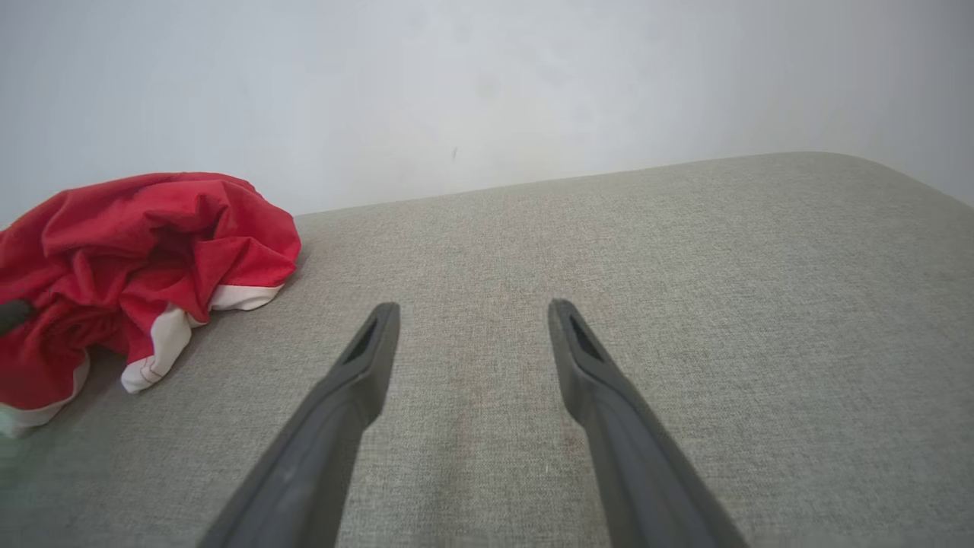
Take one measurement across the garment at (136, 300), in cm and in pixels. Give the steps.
Actual size ≈ 11.8 cm
Opposite edges: (94, 185), (164, 376)
Apparent size = sqrt((164 - 94)^2 + (376 - 185)^2) = 203 px
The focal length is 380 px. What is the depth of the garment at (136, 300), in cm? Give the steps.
Distance = focal length * actual size / apparent size = 380 * 11.8 / 203 = 22.1 cm
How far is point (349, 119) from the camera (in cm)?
51.8
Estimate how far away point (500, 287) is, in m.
0.24
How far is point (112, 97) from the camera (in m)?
0.51
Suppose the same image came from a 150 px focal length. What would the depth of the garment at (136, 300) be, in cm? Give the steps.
Distance = focal length * actual size / apparent size = 150 * 11.8 / 203 = 8.7 cm
